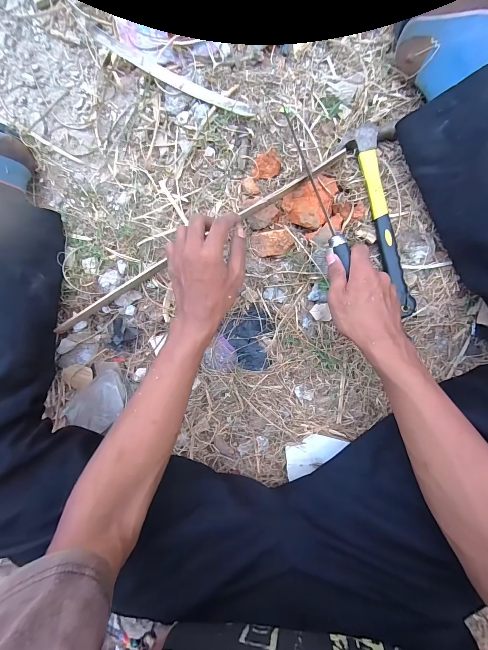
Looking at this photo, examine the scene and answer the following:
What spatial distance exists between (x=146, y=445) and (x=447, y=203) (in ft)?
1.455

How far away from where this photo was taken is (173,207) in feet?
1.506

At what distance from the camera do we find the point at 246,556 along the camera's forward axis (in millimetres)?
329

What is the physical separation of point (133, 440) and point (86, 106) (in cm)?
53.0

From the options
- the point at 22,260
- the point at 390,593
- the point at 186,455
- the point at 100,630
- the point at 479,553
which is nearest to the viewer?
the point at 100,630

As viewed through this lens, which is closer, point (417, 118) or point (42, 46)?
point (417, 118)

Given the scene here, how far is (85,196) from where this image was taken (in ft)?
1.560

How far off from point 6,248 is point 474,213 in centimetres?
59.3

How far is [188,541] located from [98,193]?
512mm

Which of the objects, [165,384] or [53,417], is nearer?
[165,384]

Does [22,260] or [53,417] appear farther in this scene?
[53,417]

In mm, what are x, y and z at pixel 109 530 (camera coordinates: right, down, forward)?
(-118, 181, 258)

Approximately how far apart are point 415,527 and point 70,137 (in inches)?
28.15

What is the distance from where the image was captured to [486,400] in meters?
0.303

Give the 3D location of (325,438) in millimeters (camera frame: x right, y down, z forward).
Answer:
(117, 164, 423)

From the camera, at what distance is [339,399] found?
420 mm

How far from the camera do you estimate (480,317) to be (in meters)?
0.386

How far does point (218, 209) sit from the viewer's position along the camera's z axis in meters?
0.443

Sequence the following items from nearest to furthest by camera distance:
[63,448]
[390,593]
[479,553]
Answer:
[479,553] < [390,593] < [63,448]

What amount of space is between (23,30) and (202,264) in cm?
55.8

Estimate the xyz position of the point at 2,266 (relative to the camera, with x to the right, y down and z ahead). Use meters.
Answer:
(-0.326, -0.080, 0.396)

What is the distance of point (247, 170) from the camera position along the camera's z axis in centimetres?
44.7

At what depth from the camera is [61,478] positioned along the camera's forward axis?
1.103ft
